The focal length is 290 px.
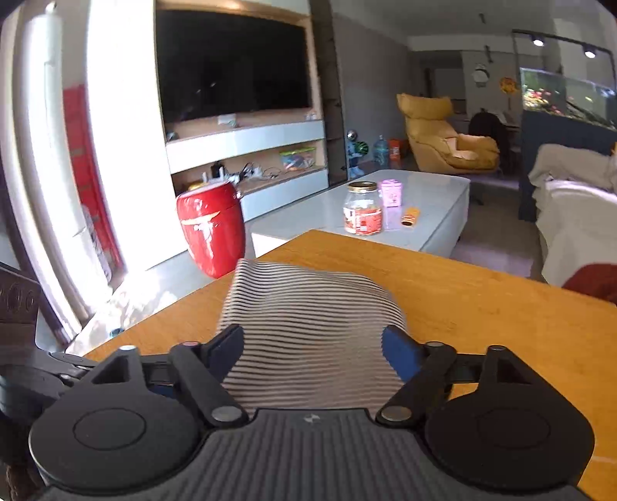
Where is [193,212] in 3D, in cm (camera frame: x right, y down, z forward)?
(-42.5, -17.7, 95.8)

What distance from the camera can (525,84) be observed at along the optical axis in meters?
1.390

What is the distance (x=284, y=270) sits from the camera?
24.5cm

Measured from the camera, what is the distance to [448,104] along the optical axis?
7.553 feet

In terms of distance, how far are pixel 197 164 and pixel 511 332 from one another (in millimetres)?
2113

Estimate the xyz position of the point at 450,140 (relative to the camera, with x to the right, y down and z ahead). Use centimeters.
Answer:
(128.0, -111.2, 225.7)

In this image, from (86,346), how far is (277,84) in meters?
2.478

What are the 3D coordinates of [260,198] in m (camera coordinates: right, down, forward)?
(-0.430, -0.528, 2.349)

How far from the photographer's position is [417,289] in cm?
35.9

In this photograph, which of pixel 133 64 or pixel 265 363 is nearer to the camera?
pixel 265 363

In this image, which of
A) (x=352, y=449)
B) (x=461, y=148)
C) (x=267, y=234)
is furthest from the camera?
(x=461, y=148)

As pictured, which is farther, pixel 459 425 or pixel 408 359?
pixel 408 359

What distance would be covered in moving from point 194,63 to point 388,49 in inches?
138.16

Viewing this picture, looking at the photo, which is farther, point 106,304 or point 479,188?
point 479,188

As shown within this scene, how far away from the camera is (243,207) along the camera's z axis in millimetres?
2254

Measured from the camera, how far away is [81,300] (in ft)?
3.958

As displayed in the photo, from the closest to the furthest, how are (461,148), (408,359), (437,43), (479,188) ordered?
(408,359) < (461,148) < (479,188) < (437,43)

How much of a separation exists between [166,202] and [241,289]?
1.819 meters

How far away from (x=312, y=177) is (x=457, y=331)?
2651 mm

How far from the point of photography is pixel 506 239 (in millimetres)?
1573

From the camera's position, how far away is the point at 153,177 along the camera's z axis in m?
1.625

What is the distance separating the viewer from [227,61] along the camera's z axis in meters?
1.799

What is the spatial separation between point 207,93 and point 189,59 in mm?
322
